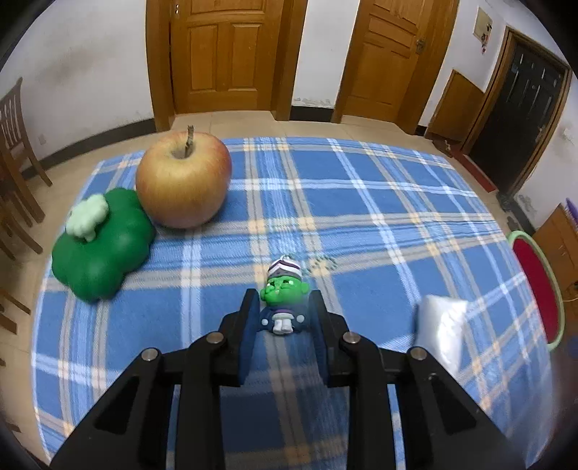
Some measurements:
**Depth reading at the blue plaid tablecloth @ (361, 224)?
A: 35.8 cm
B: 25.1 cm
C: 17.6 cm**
C

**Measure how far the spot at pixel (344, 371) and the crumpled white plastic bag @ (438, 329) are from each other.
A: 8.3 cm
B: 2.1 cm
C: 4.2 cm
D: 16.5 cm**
A

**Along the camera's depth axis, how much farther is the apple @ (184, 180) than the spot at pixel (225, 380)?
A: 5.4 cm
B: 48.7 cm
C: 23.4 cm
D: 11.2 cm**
A

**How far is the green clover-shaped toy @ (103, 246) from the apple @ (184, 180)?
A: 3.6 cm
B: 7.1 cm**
B

